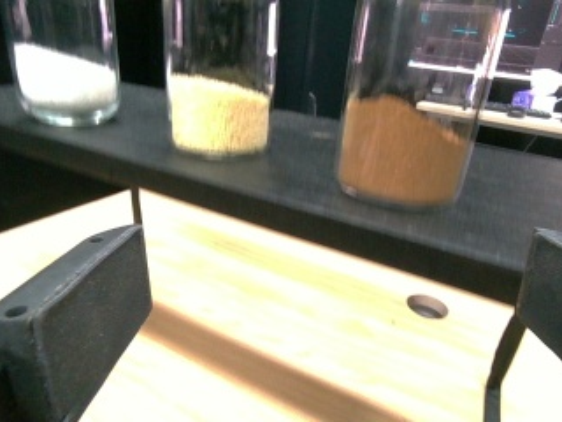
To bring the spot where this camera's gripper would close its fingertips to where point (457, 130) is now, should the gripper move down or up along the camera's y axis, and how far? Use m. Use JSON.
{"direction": "up", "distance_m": 0.040}

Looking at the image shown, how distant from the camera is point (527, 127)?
121.3cm

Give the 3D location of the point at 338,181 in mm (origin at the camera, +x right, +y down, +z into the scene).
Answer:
(27, -14, 178)

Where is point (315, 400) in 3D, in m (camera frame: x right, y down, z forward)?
(0.029, 0.160, 0.320)

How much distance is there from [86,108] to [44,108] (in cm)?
2.3

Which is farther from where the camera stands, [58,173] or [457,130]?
[58,173]

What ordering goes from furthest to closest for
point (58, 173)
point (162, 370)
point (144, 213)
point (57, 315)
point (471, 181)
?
point (58, 173)
point (144, 213)
point (162, 370)
point (471, 181)
point (57, 315)

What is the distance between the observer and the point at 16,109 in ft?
0.90

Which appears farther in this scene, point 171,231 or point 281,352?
point 171,231

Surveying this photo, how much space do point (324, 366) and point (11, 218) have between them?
116.1 centimetres

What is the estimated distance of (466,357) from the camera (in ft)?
1.22

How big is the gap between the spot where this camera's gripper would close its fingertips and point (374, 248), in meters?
0.04

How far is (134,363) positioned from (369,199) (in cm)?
28.6

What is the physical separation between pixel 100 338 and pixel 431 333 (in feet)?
1.31

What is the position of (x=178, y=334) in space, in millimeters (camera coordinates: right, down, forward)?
(-101, 123, 381)

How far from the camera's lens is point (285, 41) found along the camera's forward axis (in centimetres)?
151.5

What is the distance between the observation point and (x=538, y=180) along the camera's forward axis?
0.702 ft

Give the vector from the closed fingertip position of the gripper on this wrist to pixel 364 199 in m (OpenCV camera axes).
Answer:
(0.022, -0.013, 0.051)

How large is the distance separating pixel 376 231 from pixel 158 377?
27.6 cm

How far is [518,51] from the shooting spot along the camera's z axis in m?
1.46

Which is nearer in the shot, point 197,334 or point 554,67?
point 197,334

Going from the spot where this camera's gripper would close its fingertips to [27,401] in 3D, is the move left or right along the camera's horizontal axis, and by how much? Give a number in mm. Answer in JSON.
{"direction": "left", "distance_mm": 53}

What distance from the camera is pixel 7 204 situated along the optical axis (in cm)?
113.4

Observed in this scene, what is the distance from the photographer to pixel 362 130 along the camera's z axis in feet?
0.52

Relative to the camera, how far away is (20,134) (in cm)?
23.1

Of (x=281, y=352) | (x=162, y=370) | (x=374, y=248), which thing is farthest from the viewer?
(x=281, y=352)

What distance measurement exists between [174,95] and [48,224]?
475 mm
